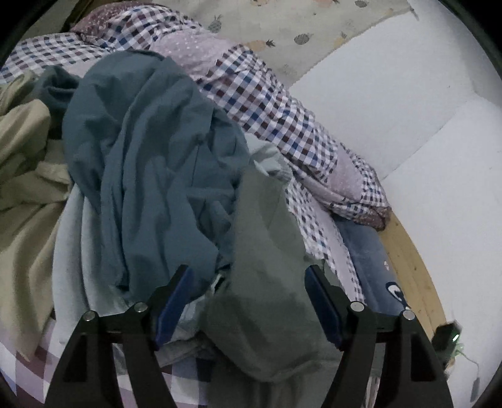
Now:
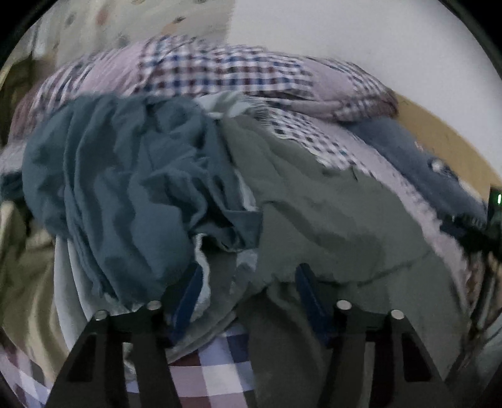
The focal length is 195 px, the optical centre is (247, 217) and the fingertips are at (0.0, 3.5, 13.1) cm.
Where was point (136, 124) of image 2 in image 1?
[201, 132]
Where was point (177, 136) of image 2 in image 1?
[223, 167]
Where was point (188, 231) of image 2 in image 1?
[215, 269]
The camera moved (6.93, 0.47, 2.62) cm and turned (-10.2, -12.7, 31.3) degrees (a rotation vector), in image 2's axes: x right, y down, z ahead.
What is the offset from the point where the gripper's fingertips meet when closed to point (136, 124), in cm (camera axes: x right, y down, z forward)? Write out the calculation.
Same point in image 1: (201, 132)
Lens distortion: too large to triangulate
Depth ~ 20.2 cm
Right of the camera ~ -14.5 cm
Down from the camera ~ -12.1 cm
Offset = (right, down, depth) - fingertips = (-14.5, -12.1, 20.2) - (0.0, 3.5, 13.1) = (-14.5, -15.6, 7.1) cm
If I closed now, would that point be between the fingertips? no
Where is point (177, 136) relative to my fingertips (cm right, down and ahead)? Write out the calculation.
Same point in image 1: (223, 167)
Lens distortion: too large to triangulate
Depth ~ 22.2 cm
Right of the camera ~ -9.0 cm
Down from the camera ~ -10.3 cm
Offset = (right, down, depth) - fingertips = (-9.0, -10.3, 22.2) - (0.0, 3.5, 13.1) = (-9.0, -13.8, 9.1) cm
If I closed now, would that point be between the fingertips? no
